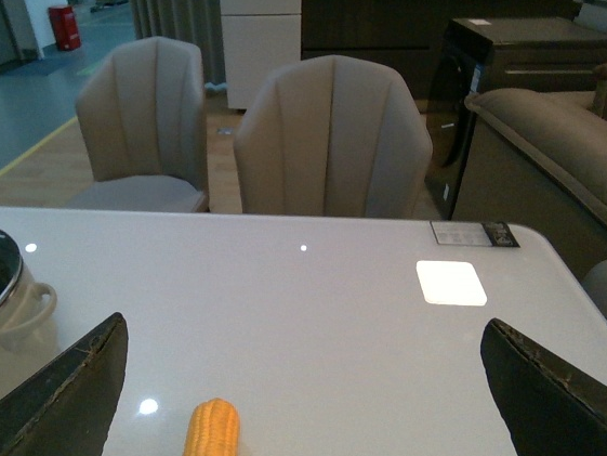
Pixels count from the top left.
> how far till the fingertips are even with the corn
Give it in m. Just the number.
0.155
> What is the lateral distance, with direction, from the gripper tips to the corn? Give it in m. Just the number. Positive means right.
-0.060
